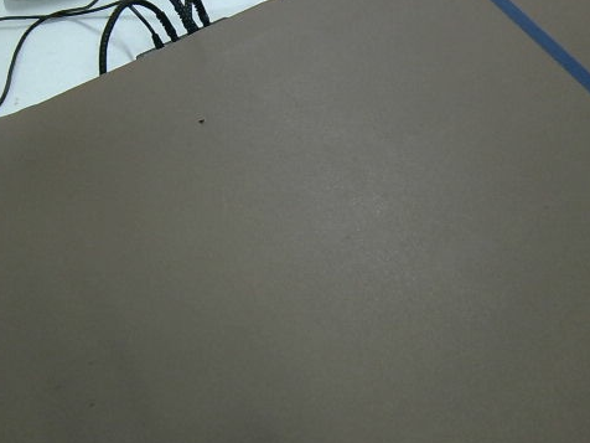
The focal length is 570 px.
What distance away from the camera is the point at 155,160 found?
1.167 feet

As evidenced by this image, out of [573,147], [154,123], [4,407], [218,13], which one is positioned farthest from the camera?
[218,13]

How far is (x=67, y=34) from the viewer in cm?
59.7

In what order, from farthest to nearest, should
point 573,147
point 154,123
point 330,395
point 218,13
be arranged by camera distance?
point 218,13
point 154,123
point 573,147
point 330,395

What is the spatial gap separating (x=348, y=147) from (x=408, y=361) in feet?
0.433

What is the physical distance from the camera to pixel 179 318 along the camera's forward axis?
30.0 cm

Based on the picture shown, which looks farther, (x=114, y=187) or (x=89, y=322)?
(x=114, y=187)

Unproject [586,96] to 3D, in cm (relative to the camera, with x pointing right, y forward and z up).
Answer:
(17.2, 32.9, 7.4)

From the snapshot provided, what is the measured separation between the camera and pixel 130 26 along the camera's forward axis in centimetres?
58.3

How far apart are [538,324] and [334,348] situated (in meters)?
0.098

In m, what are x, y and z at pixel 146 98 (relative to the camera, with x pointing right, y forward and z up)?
(-0.098, 0.384, 0.081)

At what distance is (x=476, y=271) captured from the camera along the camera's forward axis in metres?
0.285

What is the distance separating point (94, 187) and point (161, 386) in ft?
0.441

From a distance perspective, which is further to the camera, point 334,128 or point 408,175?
point 334,128

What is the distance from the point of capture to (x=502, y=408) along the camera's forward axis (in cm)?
25.1

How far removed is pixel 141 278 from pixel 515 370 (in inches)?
7.71

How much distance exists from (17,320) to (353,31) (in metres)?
0.271

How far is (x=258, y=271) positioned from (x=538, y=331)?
143mm

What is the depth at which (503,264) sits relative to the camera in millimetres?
284

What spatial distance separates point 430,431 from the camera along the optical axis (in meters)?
0.251

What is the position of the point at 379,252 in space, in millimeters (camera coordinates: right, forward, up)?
(45, 300, -16)

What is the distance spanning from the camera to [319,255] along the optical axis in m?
0.305

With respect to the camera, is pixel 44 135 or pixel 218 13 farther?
pixel 218 13
